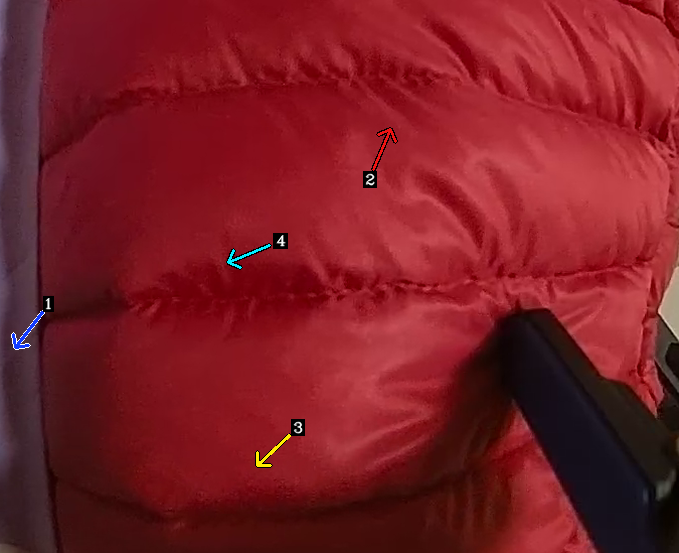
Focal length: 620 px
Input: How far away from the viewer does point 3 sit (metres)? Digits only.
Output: 0.10
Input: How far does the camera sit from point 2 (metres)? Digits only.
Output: 0.11
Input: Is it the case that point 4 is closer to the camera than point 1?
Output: Yep
